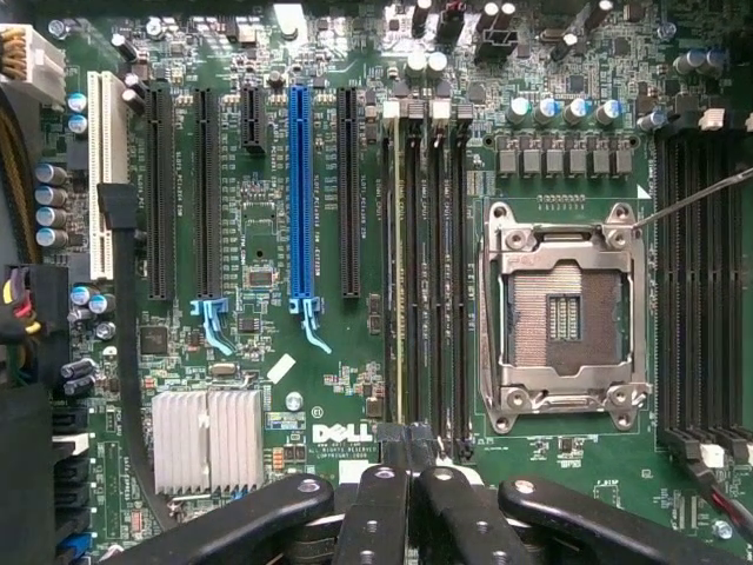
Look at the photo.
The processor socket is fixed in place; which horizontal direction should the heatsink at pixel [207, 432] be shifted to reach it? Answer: right
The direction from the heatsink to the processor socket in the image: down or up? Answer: up
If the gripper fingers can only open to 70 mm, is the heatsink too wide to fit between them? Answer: no
